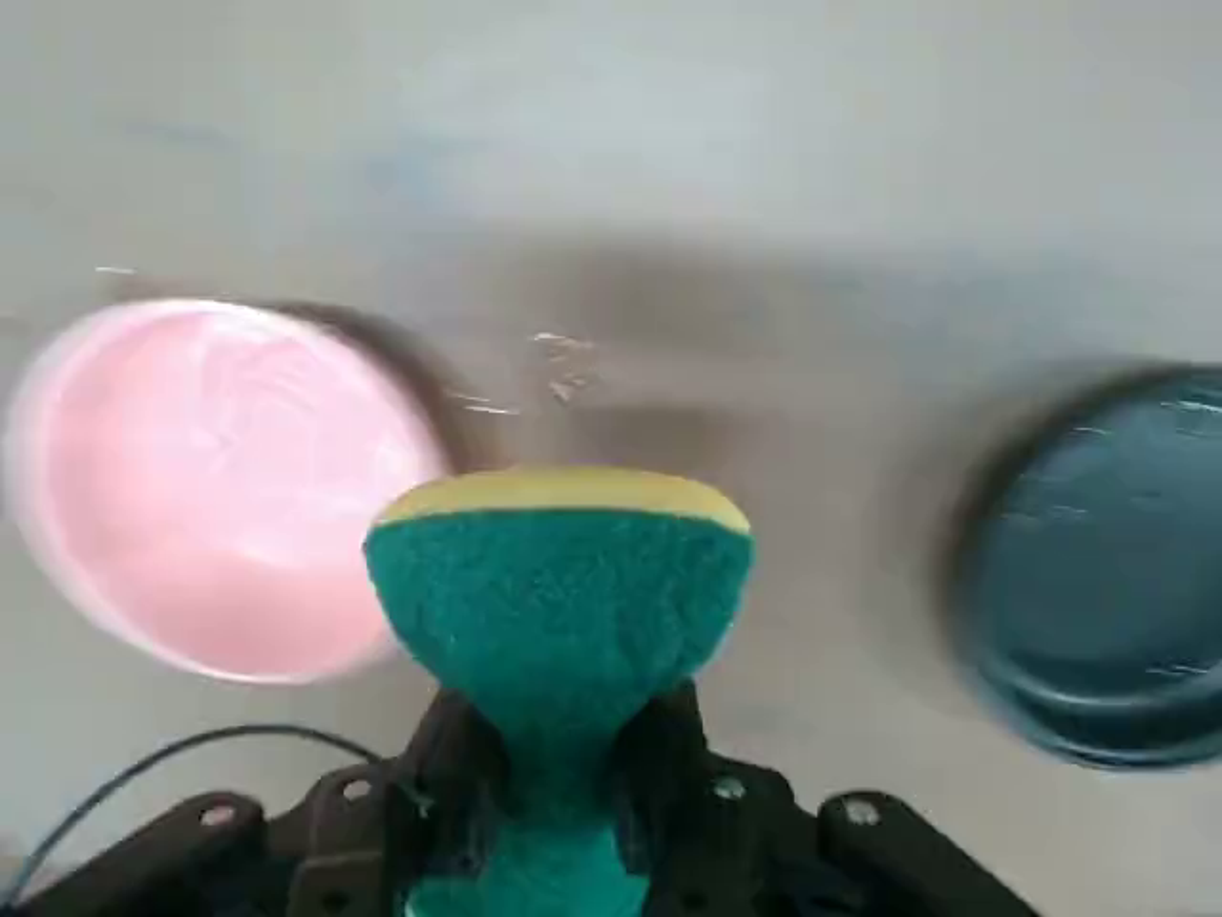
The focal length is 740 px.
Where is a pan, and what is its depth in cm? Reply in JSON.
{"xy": [1100, 564], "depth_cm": 28.7}
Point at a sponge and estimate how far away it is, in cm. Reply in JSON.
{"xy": [558, 612], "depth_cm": 12.1}
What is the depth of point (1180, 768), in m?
0.296
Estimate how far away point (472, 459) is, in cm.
28.6
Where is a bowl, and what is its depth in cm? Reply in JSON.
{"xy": [220, 488], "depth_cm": 27.2}
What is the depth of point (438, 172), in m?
0.250
